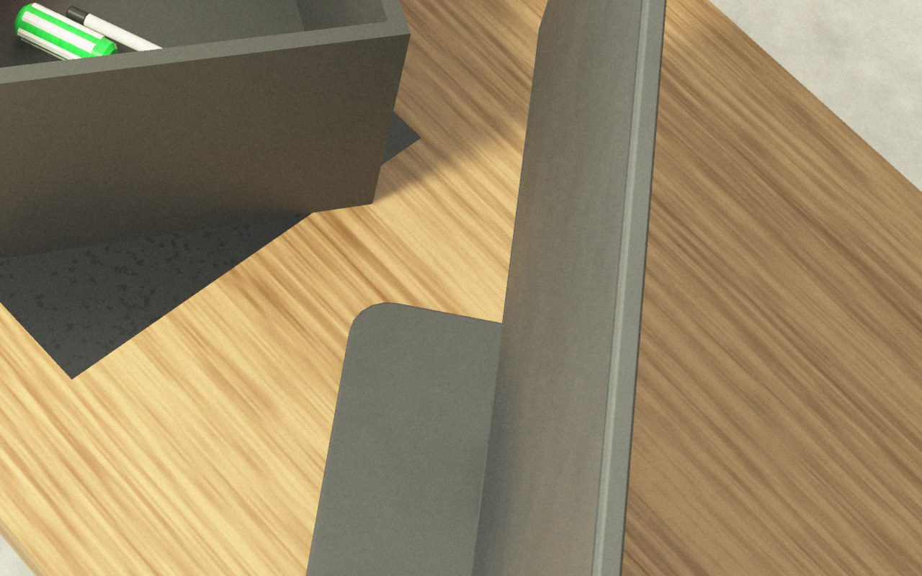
1. Identify whichever of the spot at (596, 262) and the spot at (667, 19) lies farther from the camera. Tell me briefly.
The more distant is the spot at (667, 19).
2. What's the range from the camera to the screwdriver @ (60, 34)? I need it in inches. Tell me briefly.
About 46 in.
3. What's the distance from my viewpoint to the spot at (404, 502)? I need it in inches. Tell me briefly.
Its depth is about 42 in.
